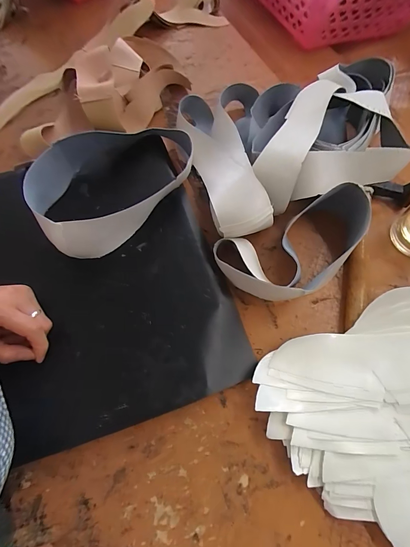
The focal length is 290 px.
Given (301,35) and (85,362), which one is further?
(301,35)

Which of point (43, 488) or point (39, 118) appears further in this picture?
point (39, 118)

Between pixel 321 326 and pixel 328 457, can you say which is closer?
pixel 328 457

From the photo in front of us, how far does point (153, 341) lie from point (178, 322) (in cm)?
3.6

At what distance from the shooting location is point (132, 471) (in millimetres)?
312

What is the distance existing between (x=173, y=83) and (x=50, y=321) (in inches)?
18.02

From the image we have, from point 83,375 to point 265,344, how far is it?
0.218 m

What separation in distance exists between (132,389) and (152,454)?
71 millimetres

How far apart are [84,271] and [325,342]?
0.313 m

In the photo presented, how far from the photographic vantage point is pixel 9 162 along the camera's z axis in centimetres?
48.7

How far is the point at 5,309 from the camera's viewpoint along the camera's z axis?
11.91 inches

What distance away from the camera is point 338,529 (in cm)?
28.9

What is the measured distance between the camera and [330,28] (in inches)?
21.19

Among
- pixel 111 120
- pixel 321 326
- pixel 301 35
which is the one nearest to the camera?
pixel 321 326

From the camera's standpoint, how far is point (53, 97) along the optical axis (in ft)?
1.764

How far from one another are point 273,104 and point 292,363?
39.6cm

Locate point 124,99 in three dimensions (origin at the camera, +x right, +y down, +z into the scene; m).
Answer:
(-0.133, -0.285, 0.479)

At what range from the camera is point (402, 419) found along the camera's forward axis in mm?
302

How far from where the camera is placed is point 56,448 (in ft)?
0.992

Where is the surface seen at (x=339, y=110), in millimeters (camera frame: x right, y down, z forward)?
(203, -245, 441)

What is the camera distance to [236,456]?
1.037 feet

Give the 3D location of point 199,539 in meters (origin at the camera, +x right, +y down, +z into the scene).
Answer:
(-0.005, 0.263, 0.289)

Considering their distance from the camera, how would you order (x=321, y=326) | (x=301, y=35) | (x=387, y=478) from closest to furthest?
(x=387, y=478) → (x=321, y=326) → (x=301, y=35)
